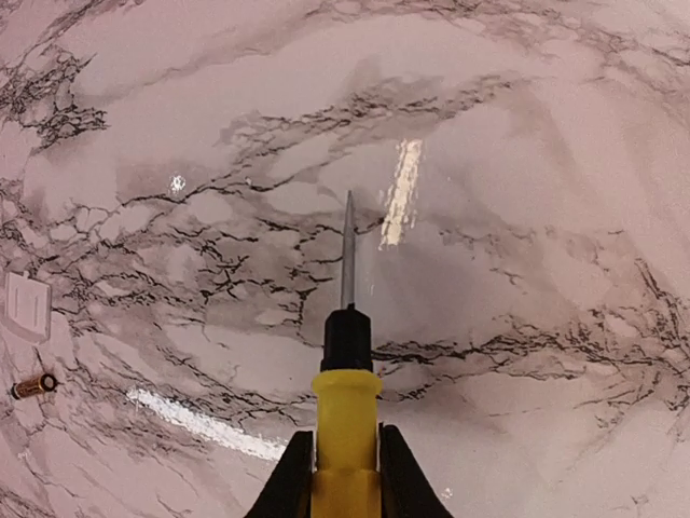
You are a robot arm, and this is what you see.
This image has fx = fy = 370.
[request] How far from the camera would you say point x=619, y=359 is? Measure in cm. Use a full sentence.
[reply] From the viewpoint of this photo, point x=619, y=359 is 11.7 centimeters away.
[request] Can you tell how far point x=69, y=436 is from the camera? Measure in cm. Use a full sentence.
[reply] The z-distance from the camera to point x=69, y=436 is 15.7 centimeters.
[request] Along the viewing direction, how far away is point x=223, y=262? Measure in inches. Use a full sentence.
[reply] The distance between the lens and point x=223, y=262 is 5.7 inches.
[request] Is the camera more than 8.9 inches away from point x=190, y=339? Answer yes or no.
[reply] No
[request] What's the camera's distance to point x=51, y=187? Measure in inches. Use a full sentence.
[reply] The estimated depth of point x=51, y=187 from the camera is 6.5 inches.
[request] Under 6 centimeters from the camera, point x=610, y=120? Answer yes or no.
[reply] No
